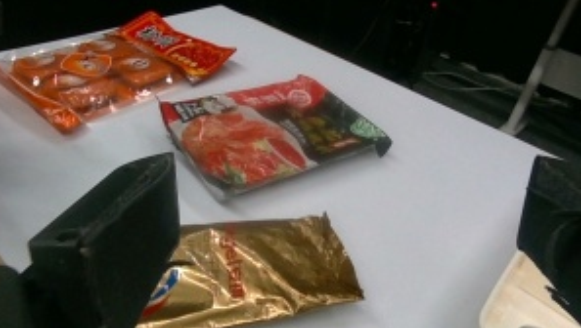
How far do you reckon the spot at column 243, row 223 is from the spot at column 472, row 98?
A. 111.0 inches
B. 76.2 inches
B
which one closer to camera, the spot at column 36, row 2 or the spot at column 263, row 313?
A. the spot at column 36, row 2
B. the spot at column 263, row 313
B
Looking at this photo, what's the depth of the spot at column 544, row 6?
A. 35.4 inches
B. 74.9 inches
B
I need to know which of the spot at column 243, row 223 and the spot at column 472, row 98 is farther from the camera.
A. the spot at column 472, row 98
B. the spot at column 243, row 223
A
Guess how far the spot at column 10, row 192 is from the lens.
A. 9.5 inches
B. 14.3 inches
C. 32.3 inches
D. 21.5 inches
B
